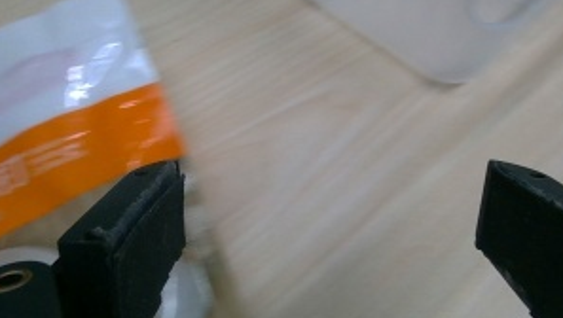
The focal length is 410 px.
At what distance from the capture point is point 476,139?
0.694 feet

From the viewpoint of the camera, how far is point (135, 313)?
7.3cm

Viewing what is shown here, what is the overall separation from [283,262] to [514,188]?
112 millimetres

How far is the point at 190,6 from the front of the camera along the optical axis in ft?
0.867

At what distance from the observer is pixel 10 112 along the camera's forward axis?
17.3cm

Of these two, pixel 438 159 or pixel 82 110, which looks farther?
pixel 438 159

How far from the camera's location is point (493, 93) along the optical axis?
227 millimetres

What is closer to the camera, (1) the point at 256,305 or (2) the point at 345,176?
(1) the point at 256,305

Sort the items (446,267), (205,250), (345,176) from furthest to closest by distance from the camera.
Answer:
1. (345,176)
2. (446,267)
3. (205,250)

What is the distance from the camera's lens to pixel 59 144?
6.44 inches

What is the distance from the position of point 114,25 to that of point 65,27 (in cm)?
2.3

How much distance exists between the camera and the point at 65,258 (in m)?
0.065

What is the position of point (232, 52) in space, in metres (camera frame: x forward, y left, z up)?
(0.243, 0.029, 0.063)

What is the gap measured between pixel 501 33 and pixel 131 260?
18.9 centimetres

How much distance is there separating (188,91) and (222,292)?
119 millimetres

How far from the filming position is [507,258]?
0.086 meters

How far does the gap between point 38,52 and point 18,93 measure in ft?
0.070

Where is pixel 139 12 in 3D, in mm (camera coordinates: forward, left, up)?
(261, 89, 92)

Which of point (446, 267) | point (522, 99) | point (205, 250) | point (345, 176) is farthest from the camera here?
point (522, 99)

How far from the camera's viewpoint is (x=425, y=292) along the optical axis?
0.559 ft

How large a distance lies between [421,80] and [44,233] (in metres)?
0.198

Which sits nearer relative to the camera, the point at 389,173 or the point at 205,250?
the point at 205,250

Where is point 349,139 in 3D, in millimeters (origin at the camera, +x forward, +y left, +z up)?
(211, -35, 10)
